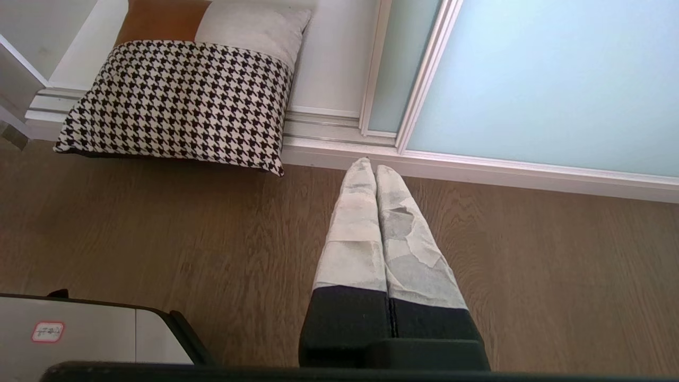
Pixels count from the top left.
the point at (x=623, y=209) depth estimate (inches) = 33.6
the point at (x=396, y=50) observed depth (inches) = 21.1
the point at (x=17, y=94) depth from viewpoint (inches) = 27.7
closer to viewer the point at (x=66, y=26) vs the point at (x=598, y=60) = point at (x=598, y=60)
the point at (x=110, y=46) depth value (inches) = 31.3
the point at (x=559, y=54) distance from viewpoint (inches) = 18.7
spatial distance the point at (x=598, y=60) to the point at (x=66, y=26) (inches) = 41.5
